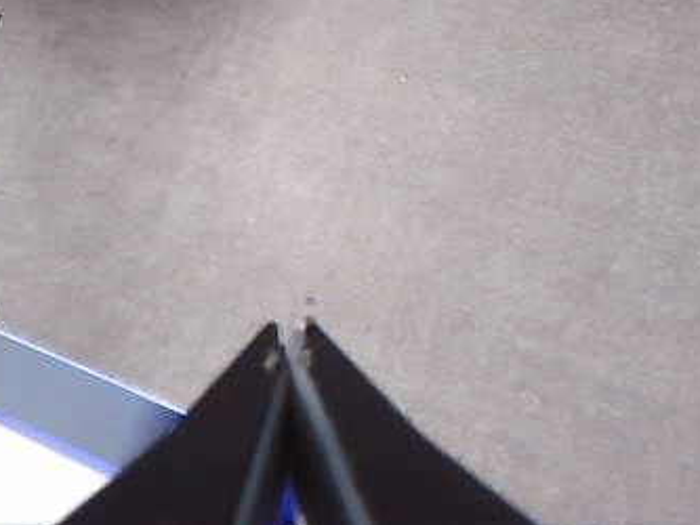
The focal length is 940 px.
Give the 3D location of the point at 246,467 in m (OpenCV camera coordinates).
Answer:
(-0.010, 0.019, 0.092)

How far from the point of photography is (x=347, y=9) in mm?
432

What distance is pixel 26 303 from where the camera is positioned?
1.517 feet

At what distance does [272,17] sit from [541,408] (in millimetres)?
214

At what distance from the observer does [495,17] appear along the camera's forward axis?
1.352 ft

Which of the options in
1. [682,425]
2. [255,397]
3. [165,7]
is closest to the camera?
[255,397]

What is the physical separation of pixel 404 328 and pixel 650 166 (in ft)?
0.390

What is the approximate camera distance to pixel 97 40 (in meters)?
0.470

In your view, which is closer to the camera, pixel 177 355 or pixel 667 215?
pixel 667 215

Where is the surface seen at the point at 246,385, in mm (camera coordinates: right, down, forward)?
(-12, 14, 109)

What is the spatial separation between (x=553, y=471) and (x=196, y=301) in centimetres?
16.9

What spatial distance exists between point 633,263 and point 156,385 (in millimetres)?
214

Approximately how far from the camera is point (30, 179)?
0.472 m

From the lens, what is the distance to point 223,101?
44.4 centimetres

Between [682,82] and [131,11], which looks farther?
[131,11]

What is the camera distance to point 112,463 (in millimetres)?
448

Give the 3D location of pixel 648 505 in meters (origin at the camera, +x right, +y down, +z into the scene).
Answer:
(0.109, 0.089, 0.370)

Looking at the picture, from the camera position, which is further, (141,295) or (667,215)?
(141,295)

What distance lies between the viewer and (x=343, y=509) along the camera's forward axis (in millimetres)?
92

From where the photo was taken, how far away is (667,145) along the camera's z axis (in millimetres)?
384

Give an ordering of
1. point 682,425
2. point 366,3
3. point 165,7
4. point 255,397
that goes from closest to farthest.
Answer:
point 255,397, point 682,425, point 366,3, point 165,7

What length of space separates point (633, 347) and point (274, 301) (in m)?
0.150

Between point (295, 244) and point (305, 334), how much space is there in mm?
296
